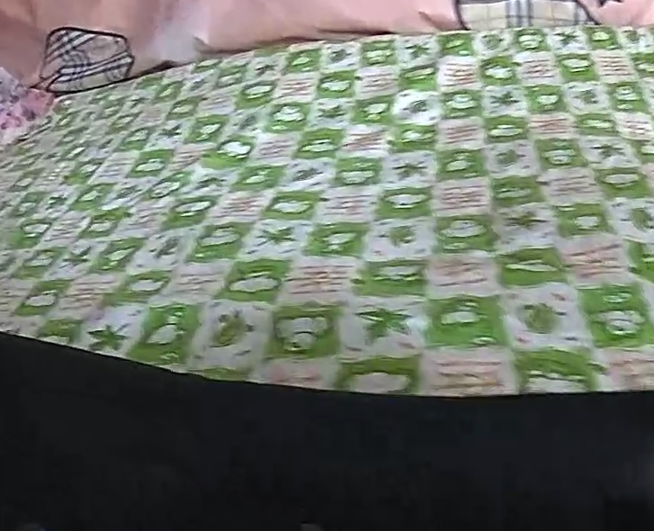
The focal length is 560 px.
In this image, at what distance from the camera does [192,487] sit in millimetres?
185

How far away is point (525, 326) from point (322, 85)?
0.374m

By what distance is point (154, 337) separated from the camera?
0.965 ft

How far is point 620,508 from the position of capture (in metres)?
0.149

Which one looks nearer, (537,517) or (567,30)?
(537,517)

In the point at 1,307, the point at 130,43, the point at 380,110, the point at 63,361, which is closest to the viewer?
the point at 63,361

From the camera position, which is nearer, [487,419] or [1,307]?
[487,419]

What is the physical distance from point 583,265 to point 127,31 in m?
0.628

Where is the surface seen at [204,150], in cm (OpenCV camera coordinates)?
(-10.9, -10.9, 50.5)

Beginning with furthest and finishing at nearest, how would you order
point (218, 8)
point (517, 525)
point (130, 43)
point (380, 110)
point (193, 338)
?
point (130, 43), point (218, 8), point (380, 110), point (193, 338), point (517, 525)

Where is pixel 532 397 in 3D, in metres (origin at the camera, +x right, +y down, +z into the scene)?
(0.079, 0.044, 0.196)

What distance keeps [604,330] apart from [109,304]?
0.932 ft

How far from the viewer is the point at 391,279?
0.299m

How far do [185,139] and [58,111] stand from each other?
310 millimetres

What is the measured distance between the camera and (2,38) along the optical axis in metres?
0.709

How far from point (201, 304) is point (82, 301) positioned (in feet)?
0.307

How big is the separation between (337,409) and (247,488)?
0.046m

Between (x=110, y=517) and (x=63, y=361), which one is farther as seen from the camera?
(x=63, y=361)

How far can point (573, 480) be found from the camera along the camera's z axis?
16.2cm

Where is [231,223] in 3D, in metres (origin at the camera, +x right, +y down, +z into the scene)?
(-0.066, -0.030, 0.389)

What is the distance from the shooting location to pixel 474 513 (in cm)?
15.9

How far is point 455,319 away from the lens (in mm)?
258

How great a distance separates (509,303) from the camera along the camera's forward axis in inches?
10.19
